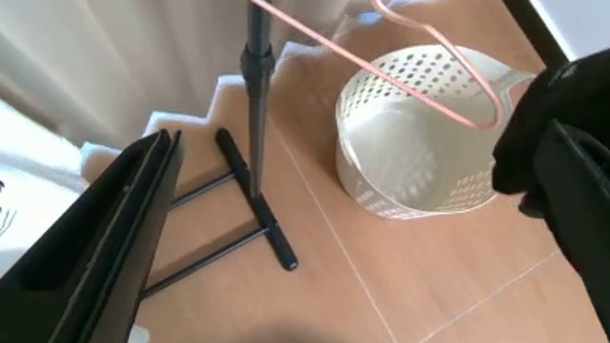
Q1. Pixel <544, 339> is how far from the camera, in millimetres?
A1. Pixel <544, 339> sits about 1252 mm away.

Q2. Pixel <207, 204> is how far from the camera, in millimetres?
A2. Pixel <207, 204> sits about 1238 mm away.

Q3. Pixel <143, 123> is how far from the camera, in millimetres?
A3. Pixel <143, 123> sits about 1221 mm away.

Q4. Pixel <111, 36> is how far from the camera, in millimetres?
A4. Pixel <111, 36> sits about 868 mm away.

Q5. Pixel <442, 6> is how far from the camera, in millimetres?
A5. Pixel <442, 6> sits about 1495 mm away.

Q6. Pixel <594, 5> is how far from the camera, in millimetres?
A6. Pixel <594, 5> sits about 1223 mm away.

